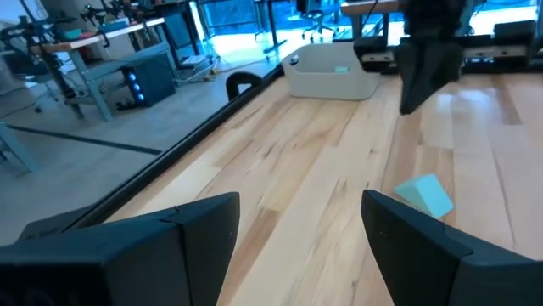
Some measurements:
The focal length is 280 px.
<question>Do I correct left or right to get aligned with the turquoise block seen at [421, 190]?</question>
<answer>Right</answer>
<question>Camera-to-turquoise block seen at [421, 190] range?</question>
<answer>Around 29.2 cm</answer>
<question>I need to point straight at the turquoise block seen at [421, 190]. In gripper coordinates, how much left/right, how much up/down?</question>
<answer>Right: 14.6 cm; down: 7.9 cm</answer>
